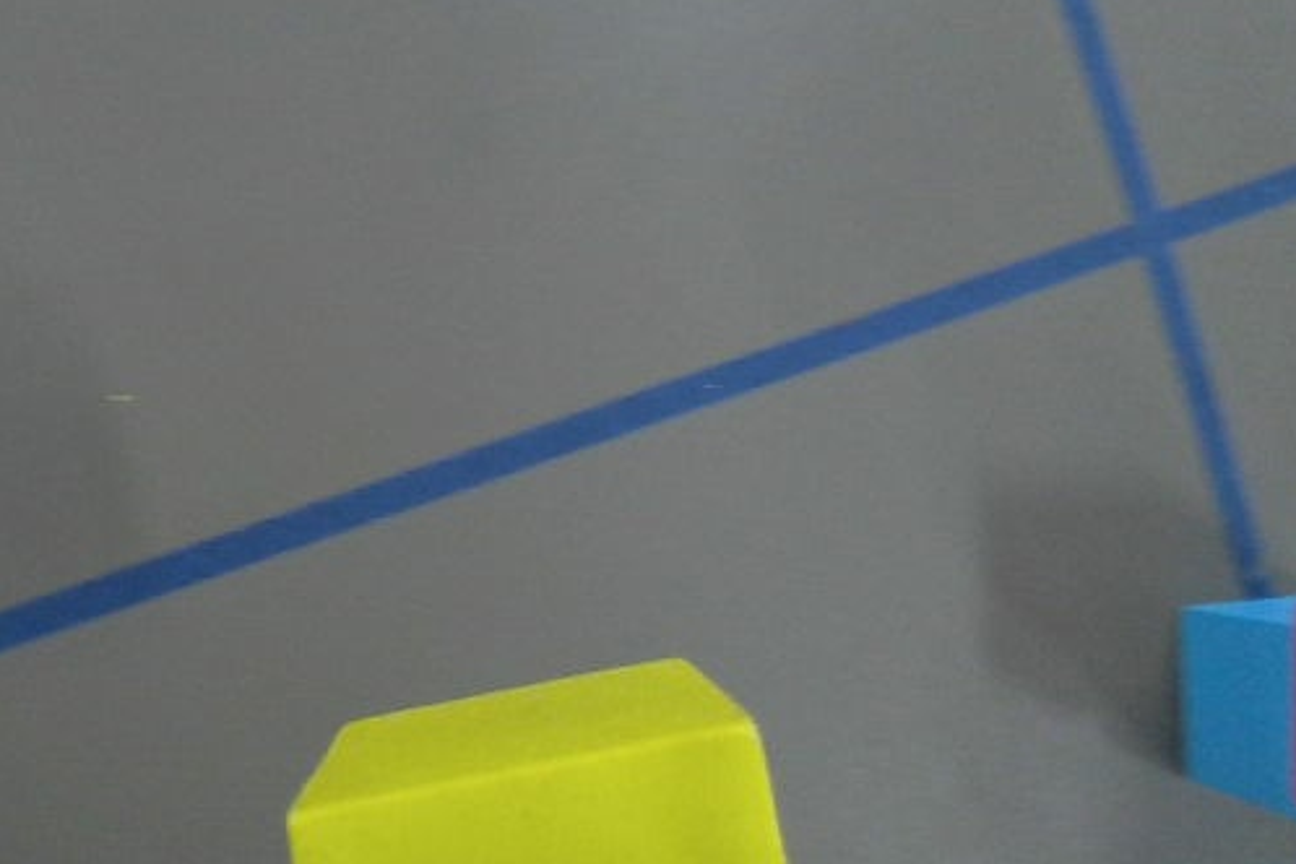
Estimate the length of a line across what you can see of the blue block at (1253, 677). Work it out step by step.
Actual size ≈ 5.4 cm
Endpoints: (1253, 602), (1253, 802)
Apparent size = 802 − 602 = 200 px
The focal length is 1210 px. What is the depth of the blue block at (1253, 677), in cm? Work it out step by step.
Distance = focal length × actual size ÷ apparent size = 1210 × 5.4 ÷ 200 = 32.7 cm
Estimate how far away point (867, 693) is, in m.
0.333
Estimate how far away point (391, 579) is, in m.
0.313
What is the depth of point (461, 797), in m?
0.130
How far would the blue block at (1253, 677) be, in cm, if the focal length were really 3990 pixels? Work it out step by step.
Distance = focal length × actual size ÷ apparent size = 3990 × 5.4 ÷ 200 = 107.7 cm
